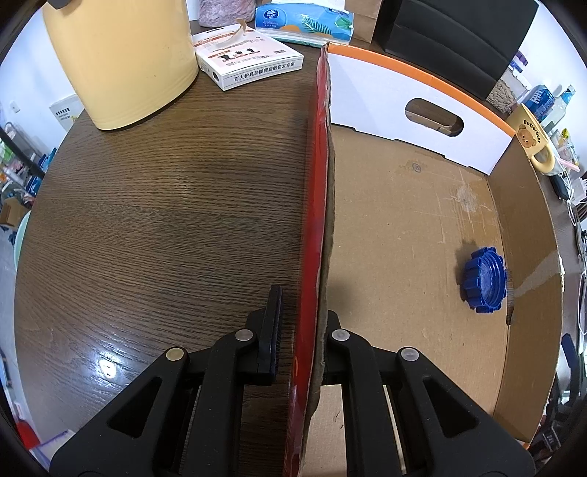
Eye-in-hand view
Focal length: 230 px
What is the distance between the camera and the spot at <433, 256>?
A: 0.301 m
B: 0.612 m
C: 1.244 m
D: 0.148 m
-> D: 0.148 m
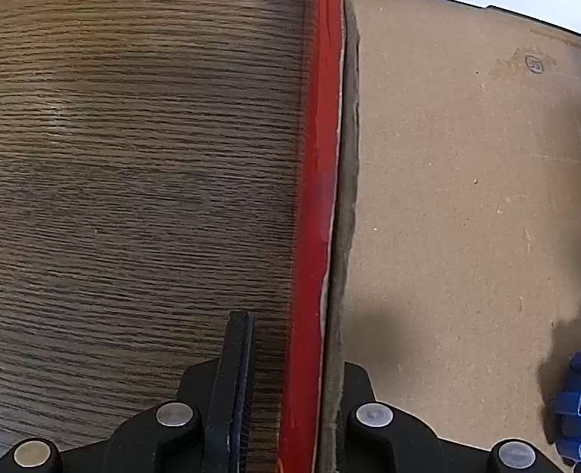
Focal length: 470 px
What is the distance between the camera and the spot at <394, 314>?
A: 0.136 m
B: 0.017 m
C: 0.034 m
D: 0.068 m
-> A: 0.136 m
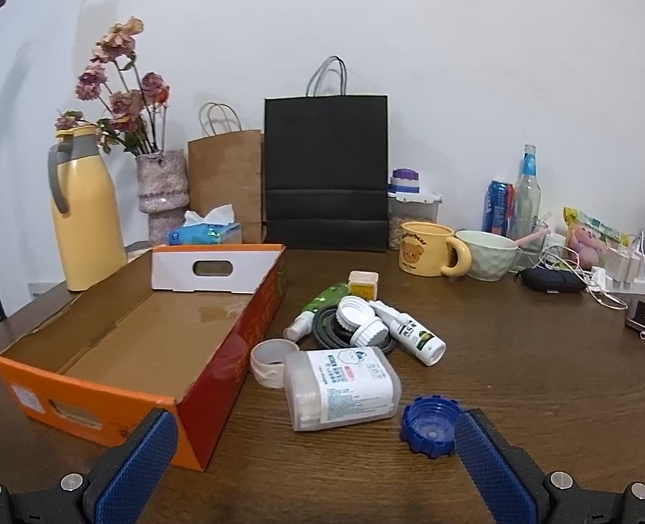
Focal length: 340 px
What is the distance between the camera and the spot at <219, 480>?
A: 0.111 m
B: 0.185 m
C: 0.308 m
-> B: 0.185 m
